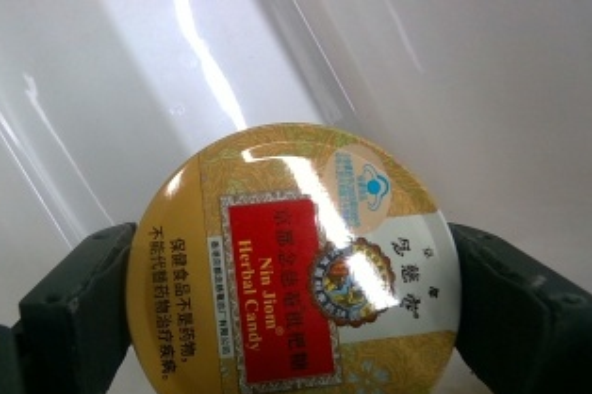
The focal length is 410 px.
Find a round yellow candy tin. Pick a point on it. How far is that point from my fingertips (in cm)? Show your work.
Where the fingertips would meet: at (286, 249), depth ≈ 11.2 cm
Round yellow candy tin: at (295, 276), depth ≈ 7.5 cm
Forward = object depth - fingertip depth = 7.5 - 11.2 = -3.7 cm
Right of the fingertips ≈ -0.1 cm
Down from the fingertips ≈ 0.3 cm
Distance = √(forward² + right² + down²) = √((-3.7)² + (-0.1)² + 0.3²) = 3.7 cm
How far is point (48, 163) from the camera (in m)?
0.185
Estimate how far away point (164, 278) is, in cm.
7.5
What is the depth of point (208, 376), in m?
0.075
